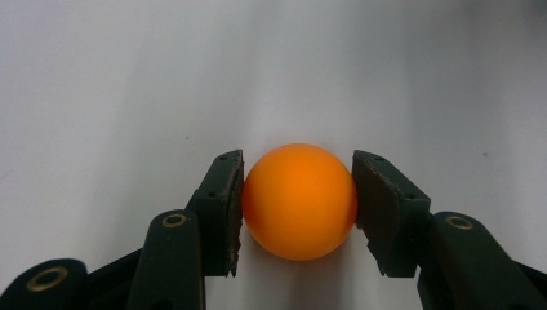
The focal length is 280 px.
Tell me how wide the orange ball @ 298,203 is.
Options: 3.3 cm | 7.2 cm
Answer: 3.3 cm
